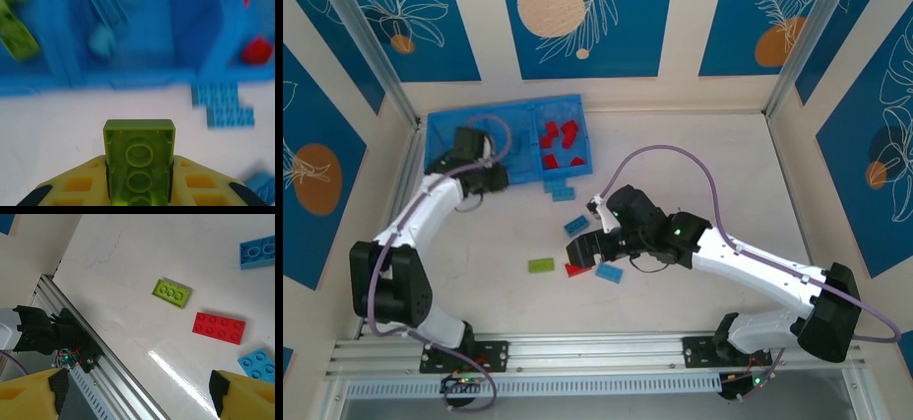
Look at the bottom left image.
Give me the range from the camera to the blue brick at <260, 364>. 20.2 cm.
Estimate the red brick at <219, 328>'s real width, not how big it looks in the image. 3.1 cm.
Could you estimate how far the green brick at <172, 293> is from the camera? 29.3 cm.
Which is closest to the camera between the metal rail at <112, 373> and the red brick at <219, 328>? The red brick.
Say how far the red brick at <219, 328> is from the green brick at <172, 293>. 9.8 cm.
